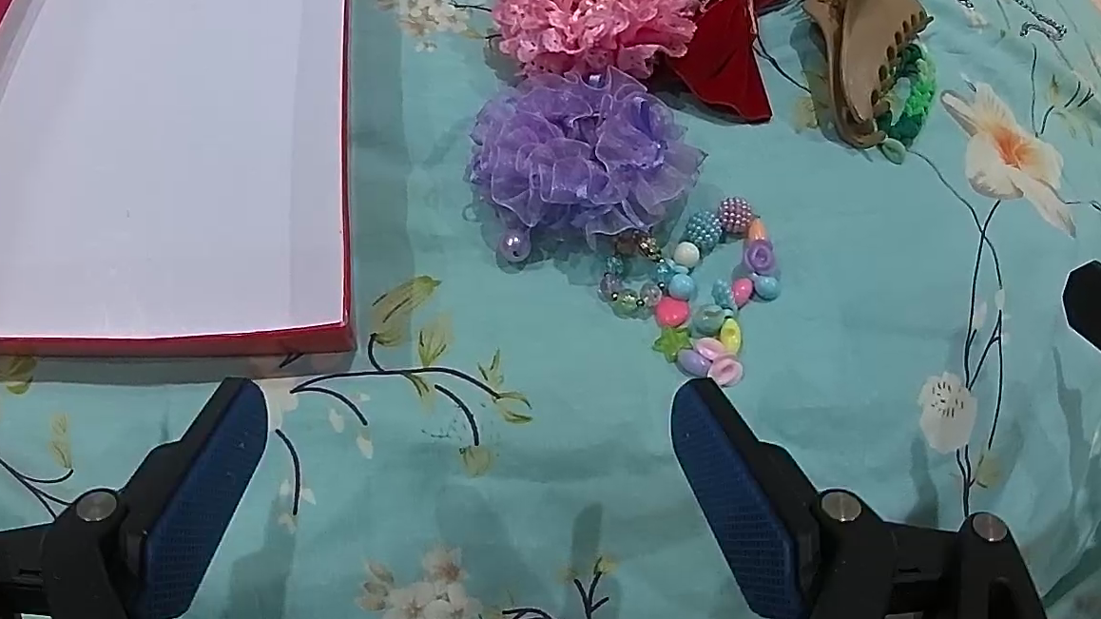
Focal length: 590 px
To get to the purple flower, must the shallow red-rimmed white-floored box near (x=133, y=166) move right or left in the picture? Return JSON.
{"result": "right"}
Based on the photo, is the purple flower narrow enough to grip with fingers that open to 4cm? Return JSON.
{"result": false}
